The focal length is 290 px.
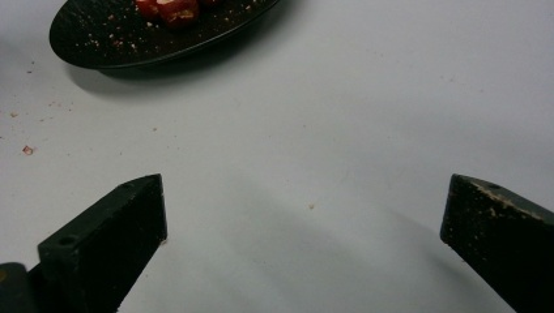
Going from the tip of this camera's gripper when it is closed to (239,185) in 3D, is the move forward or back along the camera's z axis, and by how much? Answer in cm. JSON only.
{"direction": "forward", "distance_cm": 2.4}

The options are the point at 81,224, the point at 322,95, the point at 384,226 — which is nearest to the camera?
the point at 81,224

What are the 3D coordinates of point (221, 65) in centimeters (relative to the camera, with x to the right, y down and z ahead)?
(-3.8, -6.2, 19.5)

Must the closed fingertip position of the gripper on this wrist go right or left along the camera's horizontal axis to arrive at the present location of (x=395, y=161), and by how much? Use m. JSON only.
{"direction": "right", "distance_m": 0.045}

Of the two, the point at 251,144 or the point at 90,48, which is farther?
the point at 90,48

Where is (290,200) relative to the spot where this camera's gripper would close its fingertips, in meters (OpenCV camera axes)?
(-0.002, 0.013, 0.015)

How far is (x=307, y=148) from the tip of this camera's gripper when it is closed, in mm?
32

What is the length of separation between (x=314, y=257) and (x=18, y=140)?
0.684 ft

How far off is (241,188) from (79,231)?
8.2 cm

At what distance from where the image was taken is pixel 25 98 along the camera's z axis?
216mm

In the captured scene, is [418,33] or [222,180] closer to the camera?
[222,180]

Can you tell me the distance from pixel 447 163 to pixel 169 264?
128 mm

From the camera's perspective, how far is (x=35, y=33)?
0.914 ft

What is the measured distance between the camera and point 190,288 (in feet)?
0.371

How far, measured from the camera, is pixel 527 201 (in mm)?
65

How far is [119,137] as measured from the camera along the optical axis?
6.75 inches

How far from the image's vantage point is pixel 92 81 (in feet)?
0.698

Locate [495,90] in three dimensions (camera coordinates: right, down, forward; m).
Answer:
(0.110, -0.033, 0.141)

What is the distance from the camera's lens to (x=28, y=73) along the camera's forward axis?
237 mm

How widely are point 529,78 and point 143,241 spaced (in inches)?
7.28

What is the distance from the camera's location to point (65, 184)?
0.518ft

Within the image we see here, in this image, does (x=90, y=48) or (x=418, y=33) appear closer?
(x=418, y=33)

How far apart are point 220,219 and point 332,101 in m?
0.087

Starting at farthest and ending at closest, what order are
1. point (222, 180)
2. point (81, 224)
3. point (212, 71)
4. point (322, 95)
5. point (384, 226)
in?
1. point (212, 71)
2. point (322, 95)
3. point (222, 180)
4. point (384, 226)
5. point (81, 224)

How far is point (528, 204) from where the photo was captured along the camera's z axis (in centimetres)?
6.4

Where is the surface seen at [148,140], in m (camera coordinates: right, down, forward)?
(-0.075, -0.009, 0.166)

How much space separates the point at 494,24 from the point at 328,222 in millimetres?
160
